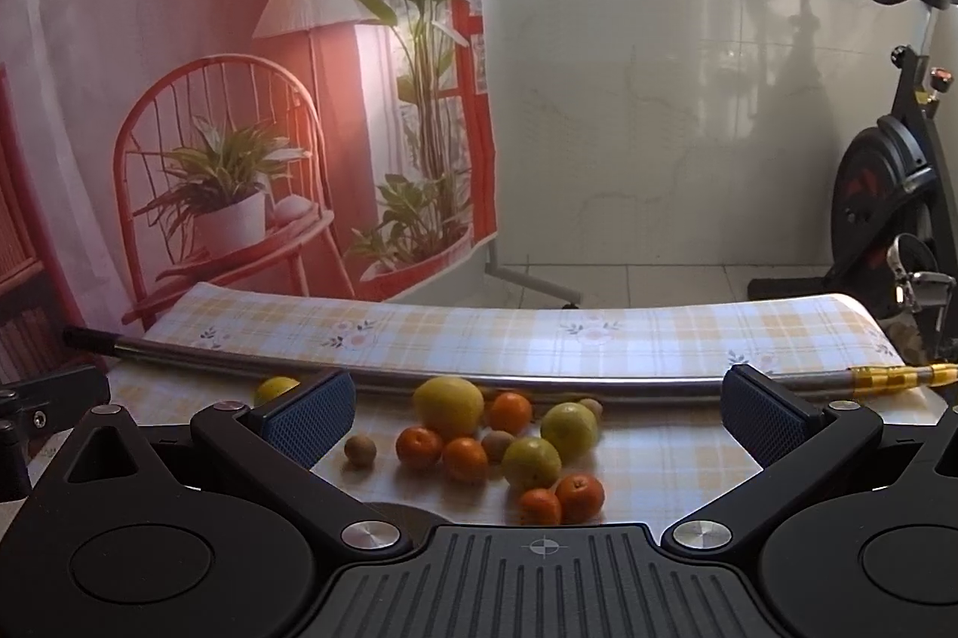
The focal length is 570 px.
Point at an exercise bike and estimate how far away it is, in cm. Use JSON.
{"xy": [884, 199], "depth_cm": 107.8}
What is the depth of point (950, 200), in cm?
88.2
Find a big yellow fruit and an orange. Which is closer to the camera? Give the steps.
Big yellow fruit: pixel (448, 403), depth: about 45.6 cm
Orange: pixel (582, 495), depth: about 38.3 cm
Comparison: 38.3 < 45.6
Closer: orange
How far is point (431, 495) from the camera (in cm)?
41.8
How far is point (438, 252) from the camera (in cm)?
130.6
